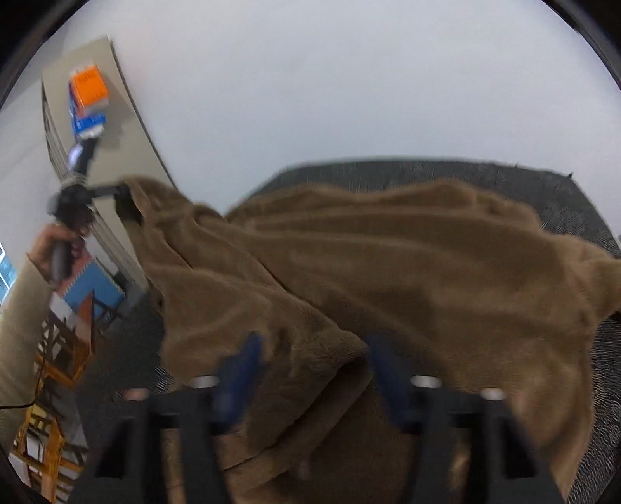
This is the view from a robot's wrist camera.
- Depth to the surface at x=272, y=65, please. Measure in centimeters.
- 49.6 centimeters
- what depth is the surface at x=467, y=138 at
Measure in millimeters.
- 412 millimeters
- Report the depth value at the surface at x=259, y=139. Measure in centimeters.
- 71.3 centimeters
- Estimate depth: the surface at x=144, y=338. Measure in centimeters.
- 31.5 centimeters
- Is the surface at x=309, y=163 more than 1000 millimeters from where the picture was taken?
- no
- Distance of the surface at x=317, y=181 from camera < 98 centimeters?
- yes
